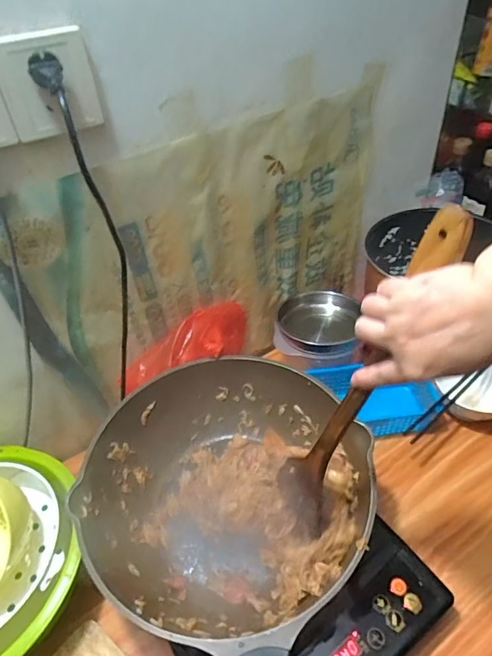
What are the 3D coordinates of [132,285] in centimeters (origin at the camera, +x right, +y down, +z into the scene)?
(-15.4, -5.8, 61.6)

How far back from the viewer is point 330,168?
67.5 cm

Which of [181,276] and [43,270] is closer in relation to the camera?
[43,270]

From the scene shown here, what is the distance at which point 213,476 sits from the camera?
1.887ft

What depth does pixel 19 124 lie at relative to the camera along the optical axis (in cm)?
43.4

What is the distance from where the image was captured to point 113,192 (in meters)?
0.530

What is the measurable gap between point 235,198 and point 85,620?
560 millimetres

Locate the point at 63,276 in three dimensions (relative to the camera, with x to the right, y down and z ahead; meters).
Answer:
(-0.224, -0.063, 0.554)

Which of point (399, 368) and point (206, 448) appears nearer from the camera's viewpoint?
point (399, 368)

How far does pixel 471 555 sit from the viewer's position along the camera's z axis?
564 mm

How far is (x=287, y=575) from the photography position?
47.3cm

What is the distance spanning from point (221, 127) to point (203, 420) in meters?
0.387

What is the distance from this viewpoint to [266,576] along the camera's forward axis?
0.508 m

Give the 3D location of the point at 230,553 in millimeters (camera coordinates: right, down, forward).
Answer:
(-18, 265, 531)

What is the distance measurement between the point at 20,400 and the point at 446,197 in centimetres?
78.7

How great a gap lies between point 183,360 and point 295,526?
0.266 m

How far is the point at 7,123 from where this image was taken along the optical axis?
0.428 meters

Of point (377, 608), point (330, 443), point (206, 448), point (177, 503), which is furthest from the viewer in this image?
point (206, 448)

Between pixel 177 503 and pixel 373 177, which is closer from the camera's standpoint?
pixel 177 503

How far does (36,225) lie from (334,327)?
48.3 cm

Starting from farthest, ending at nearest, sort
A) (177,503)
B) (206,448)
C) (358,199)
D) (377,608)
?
(358,199) → (206,448) → (177,503) → (377,608)

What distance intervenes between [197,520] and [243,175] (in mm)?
447

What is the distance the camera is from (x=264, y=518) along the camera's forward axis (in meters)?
0.515
